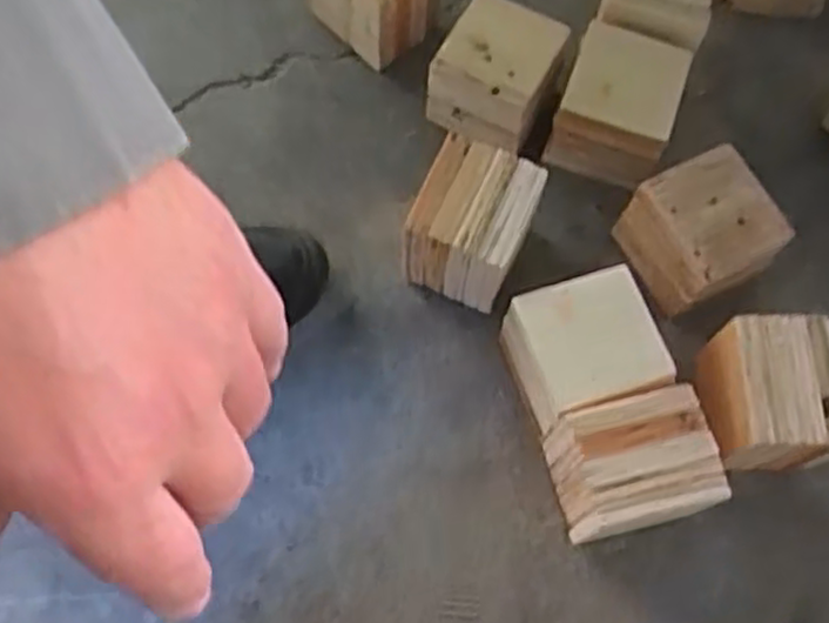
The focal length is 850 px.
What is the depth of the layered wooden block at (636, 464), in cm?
61.3
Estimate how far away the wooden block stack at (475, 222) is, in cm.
68.3
